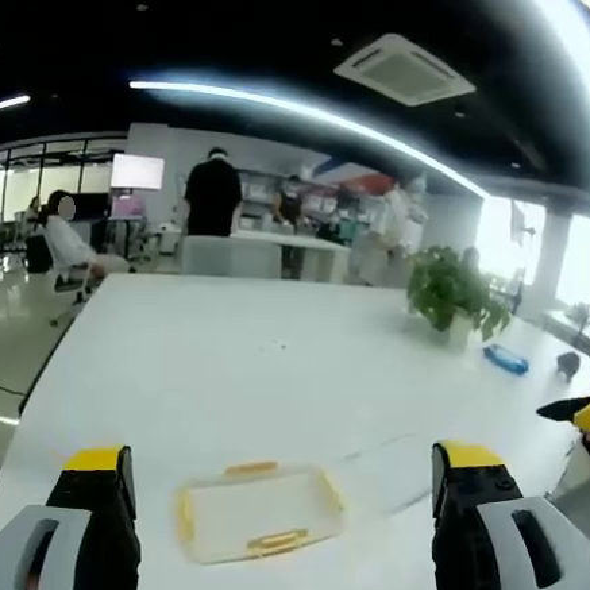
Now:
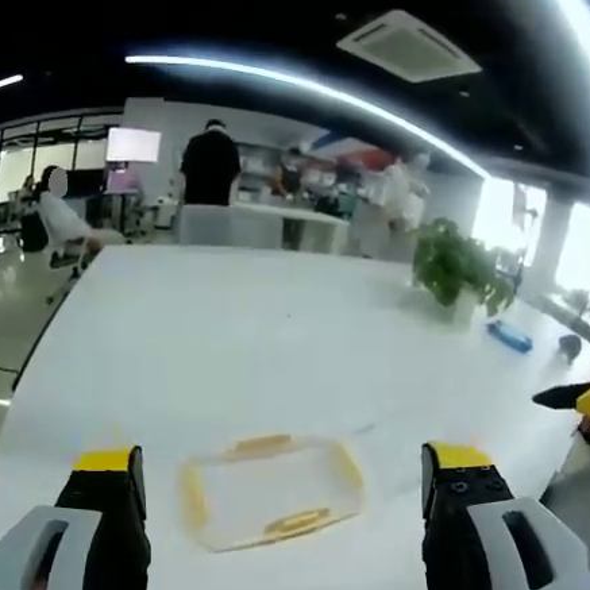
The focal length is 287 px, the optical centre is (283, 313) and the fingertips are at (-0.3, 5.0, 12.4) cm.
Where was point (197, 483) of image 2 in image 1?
[187, 502]
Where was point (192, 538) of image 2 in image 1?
[182, 551]
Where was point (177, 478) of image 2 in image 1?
[171, 498]
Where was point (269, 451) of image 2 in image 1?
[256, 476]
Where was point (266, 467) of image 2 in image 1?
[252, 491]
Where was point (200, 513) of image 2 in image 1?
[189, 528]
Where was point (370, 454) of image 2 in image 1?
[356, 480]
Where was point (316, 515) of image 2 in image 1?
[295, 535]
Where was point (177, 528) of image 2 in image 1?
[169, 541]
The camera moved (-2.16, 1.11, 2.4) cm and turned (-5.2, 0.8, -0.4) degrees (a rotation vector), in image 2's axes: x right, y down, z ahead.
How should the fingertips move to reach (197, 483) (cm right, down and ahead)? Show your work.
In image 1: (187, 502)
Lens distortion: too large to triangulate
Depth by eye ≈ 24.0 cm
Right of the camera ≈ -8.6 cm
Down from the camera ≈ 17.0 cm
From the fingertips = (right, down, depth) - fingertips = (-8.6, 17.0, 24.0) - (-0.3, 5.0, 12.4) = (-8.3, 12.0, 11.6) cm
If I closed now, would that point be between the fingertips? no
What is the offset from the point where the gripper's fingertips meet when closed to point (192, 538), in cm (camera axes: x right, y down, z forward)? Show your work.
In image 1: (182, 551)
Lens distortion: too large to triangulate
Depth by eye ≈ 18.5 cm
Right of the camera ≈ -8.0 cm
Down from the camera ≈ 19.8 cm
From the fingertips = (right, down, depth) - fingertips = (-8.0, 19.8, 18.5) - (-0.3, 5.0, 12.4) = (-7.7, 14.8, 6.1) cm
If I closed now, would that point be between the fingertips? no
